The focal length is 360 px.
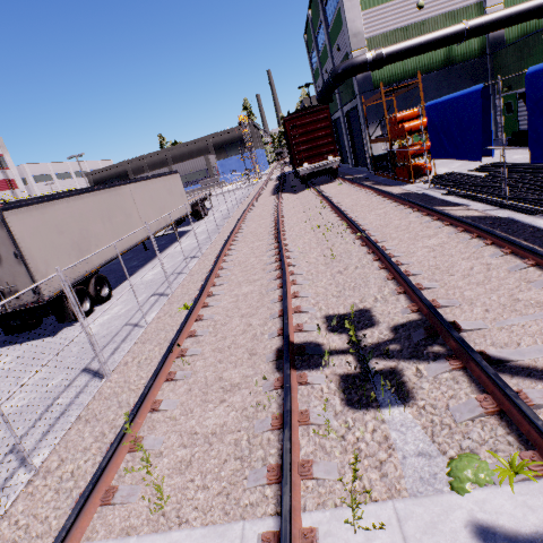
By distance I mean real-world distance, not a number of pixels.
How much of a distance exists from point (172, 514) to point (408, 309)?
4.25 metres

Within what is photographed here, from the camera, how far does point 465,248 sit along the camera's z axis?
7555 mm

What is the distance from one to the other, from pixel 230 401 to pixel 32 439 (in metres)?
3.22

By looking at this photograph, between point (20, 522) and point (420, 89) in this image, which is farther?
point (420, 89)

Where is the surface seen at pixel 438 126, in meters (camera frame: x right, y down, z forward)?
(5.65, -4.94, 12.60)

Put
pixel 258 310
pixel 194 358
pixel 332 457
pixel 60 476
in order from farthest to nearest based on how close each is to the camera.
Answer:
pixel 258 310, pixel 194 358, pixel 60 476, pixel 332 457

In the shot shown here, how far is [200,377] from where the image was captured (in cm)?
547

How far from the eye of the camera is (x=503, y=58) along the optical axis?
72.1 feet

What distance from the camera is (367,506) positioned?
2939 millimetres

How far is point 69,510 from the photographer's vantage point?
12.0 ft

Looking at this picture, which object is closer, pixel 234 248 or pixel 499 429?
pixel 499 429

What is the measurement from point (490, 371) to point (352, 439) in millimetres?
1574

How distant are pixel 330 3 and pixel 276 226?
2177 cm

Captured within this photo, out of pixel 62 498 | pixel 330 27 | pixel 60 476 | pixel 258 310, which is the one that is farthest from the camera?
pixel 330 27

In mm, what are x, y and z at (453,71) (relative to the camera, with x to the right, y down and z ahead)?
(11404, -12585, 23462)

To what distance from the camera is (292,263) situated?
960cm

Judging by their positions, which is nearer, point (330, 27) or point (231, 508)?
point (231, 508)

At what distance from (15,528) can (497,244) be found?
8.53 metres

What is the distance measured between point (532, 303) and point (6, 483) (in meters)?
7.43

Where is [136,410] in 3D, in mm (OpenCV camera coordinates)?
(-1797, 1837, 4702)

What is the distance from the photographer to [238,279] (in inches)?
379

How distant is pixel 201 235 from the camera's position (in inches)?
839

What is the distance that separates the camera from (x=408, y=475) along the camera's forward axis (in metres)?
3.26
